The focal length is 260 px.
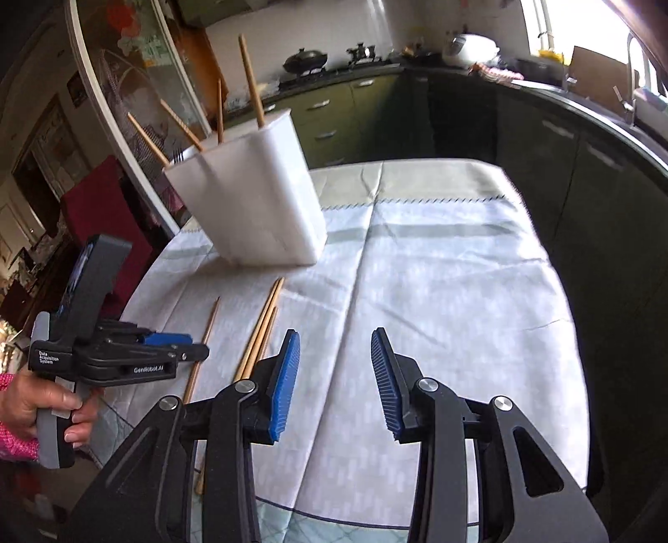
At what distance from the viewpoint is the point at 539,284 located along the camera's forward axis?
19.1 centimetres

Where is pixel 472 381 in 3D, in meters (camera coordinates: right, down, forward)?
(0.107, 0.080, 0.163)

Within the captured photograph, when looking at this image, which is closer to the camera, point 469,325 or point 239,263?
point 469,325

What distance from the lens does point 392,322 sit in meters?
0.22

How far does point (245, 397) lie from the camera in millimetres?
70

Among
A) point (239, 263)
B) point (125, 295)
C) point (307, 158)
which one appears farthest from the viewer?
point (307, 158)

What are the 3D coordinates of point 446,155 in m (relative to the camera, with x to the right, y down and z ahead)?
(0.664, -0.697, 1.263)

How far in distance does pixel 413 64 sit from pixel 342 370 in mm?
1841

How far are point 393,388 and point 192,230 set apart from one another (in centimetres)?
49.0

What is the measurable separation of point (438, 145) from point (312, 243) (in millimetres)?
1445

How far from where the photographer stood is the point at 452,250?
0.25 meters

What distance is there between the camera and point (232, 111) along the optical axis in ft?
4.37

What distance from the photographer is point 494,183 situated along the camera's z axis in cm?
30.7

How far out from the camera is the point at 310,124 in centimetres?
146.2

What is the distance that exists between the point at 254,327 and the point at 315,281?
0.08 metres

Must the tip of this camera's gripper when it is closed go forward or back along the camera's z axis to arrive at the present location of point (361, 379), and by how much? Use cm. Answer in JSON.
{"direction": "forward", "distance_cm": 6.1}

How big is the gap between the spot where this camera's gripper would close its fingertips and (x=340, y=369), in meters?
0.08

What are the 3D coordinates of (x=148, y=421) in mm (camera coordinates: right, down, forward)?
(-54, 43, 52)

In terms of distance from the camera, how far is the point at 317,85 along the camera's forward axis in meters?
1.27

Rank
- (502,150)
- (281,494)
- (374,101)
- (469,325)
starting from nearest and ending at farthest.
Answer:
(281,494) → (469,325) → (502,150) → (374,101)

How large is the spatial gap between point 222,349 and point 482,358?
244mm

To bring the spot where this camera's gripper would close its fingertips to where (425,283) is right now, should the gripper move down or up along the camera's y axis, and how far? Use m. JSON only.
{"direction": "up", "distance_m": 0.030}

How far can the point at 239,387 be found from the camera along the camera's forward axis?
0.243 ft

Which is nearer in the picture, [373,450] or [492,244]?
[373,450]

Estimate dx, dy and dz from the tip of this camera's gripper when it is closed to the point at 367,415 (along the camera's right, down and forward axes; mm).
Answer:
(25, 67, 40)

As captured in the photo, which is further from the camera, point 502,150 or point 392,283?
point 502,150

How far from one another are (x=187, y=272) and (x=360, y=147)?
1.61 metres
